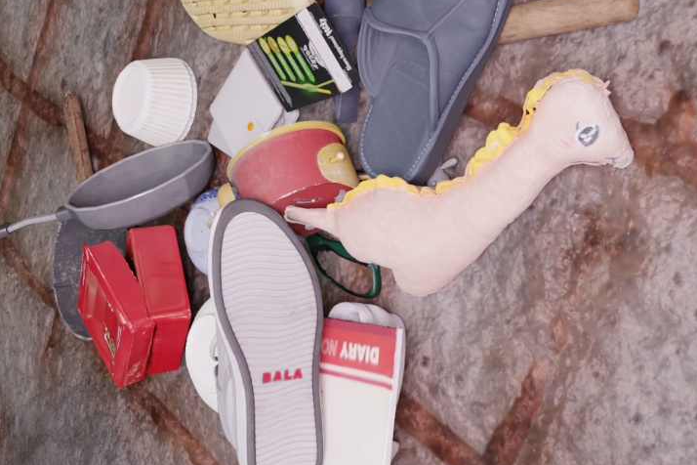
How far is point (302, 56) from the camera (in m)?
0.846
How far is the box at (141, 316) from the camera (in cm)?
102.3
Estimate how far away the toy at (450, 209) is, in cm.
71.9
